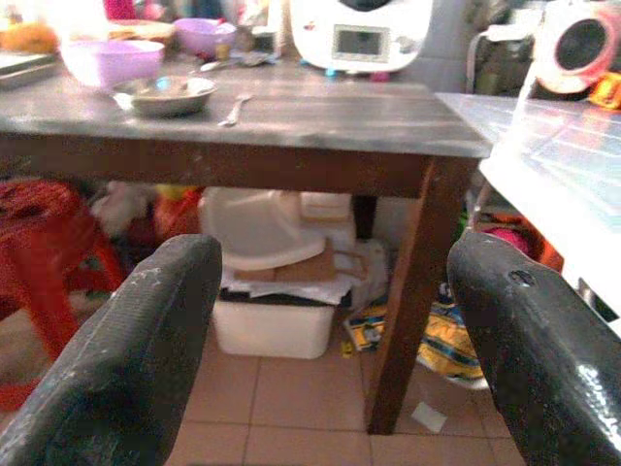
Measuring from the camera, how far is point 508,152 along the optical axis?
1.593 feet

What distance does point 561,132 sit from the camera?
58.2 cm

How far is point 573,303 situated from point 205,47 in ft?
3.115

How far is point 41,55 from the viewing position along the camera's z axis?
2.361 ft

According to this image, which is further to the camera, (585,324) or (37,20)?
(37,20)

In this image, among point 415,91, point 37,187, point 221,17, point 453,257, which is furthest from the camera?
point 221,17

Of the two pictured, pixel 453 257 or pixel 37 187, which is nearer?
pixel 453 257

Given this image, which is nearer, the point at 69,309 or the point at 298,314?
the point at 69,309

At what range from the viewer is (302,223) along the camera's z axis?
3.582 feet

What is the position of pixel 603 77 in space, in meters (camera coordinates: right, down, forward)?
(0.540, -0.287, 0.718)

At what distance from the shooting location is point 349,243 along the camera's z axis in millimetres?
1074

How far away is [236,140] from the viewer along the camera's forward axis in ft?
1.608

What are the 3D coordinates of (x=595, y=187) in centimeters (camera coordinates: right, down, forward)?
(29.7, -4.6, 40.5)

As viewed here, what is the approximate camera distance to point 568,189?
0.397m

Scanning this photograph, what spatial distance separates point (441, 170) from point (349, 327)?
658mm

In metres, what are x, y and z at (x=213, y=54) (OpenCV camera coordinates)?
(-0.223, -0.399, 0.879)

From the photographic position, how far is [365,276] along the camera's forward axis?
39.33 inches

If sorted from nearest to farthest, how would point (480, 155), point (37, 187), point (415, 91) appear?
point (480, 155) → point (415, 91) → point (37, 187)

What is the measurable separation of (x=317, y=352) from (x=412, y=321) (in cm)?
43.3

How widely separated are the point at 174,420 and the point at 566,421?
64 millimetres

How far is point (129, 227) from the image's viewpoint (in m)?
1.104

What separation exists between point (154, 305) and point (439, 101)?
0.713 metres

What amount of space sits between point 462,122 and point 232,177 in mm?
342
